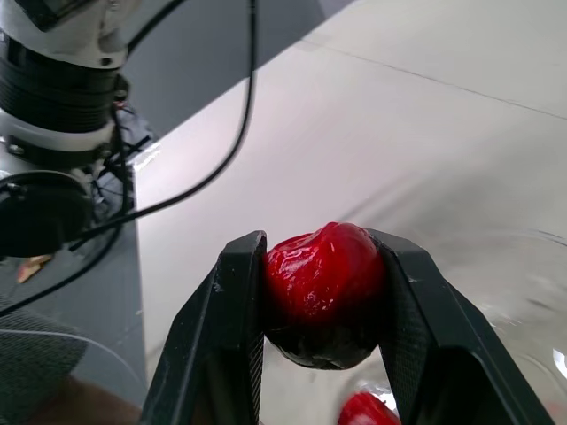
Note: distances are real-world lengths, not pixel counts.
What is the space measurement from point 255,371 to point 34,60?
0.611 ft

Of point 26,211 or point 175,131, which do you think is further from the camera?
point 175,131

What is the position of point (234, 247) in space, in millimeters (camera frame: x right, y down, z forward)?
(-12, 8, 80)

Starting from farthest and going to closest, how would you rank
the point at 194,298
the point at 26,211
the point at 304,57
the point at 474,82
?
the point at 304,57
the point at 474,82
the point at 26,211
the point at 194,298

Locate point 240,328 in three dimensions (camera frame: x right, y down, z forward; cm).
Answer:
(-0.7, 1.9, 5.8)

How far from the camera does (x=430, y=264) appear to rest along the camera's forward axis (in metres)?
0.070

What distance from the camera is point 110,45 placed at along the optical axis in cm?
17.9

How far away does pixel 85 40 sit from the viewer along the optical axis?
0.166 metres

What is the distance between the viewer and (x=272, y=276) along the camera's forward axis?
2.99 inches

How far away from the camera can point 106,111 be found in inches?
8.12

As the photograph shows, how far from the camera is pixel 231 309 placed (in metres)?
0.061

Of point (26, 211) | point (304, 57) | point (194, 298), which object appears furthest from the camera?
point (304, 57)

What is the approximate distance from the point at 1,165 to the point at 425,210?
275mm

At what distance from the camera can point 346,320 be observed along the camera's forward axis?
7.1 centimetres

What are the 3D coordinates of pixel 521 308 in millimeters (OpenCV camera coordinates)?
(126, 50, 183)

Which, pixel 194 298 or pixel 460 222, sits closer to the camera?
pixel 194 298

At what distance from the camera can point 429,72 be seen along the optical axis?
374 millimetres

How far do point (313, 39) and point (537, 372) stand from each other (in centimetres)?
58.1

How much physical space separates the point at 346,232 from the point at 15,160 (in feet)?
0.666

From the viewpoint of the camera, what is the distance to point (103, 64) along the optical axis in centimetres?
18.4

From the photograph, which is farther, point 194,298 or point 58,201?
point 58,201

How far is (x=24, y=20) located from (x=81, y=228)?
0.122 metres
